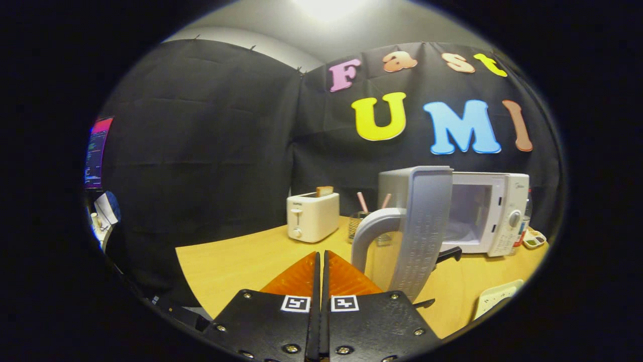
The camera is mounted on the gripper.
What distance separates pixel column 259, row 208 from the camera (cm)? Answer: That's 91.5 cm.
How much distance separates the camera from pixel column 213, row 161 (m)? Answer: I'd estimate 0.703 m.
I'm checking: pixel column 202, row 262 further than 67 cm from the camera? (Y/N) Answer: N.
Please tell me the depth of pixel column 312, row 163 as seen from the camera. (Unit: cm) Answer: That's 99.2 cm.
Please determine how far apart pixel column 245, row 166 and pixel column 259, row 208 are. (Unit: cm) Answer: I get 29.1 cm.
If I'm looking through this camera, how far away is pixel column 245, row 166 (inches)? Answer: 33.2 in from the camera.
